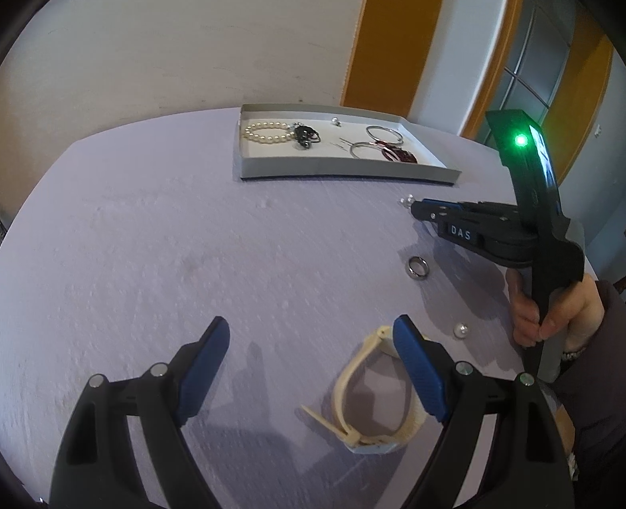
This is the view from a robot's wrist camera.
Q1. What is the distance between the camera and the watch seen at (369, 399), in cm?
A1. Its depth is about 12.8 cm.

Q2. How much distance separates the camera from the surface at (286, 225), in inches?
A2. Roughly 8.2 in.

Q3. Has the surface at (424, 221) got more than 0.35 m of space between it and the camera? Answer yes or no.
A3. No

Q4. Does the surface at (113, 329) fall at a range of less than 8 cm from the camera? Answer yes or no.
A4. No

